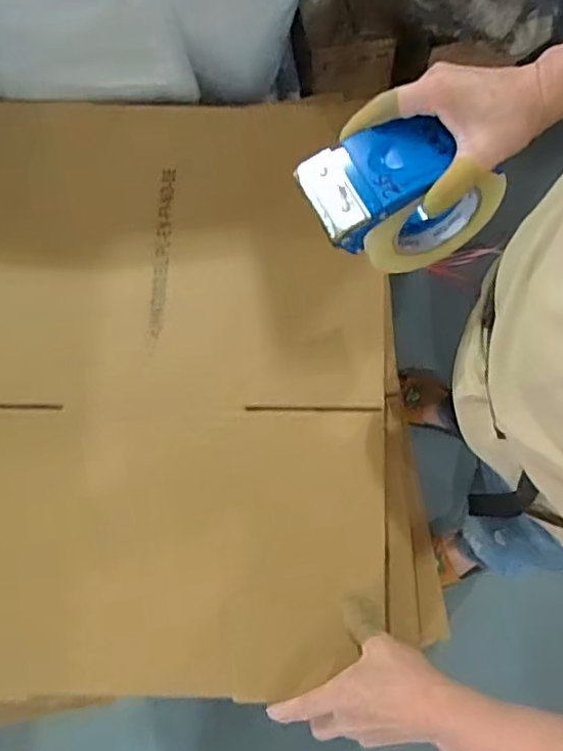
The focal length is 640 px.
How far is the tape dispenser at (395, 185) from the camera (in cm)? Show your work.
Endpoints: (350, 253), (493, 174)
Real span ≈ 13.4 cm
Span in pixels = √((493 - 350)² + (253 - 174)²) = 163 px
Distance from the camera = focal length · real span / span in pixels = 640 · 13.4 / 163 = 52.6 cm
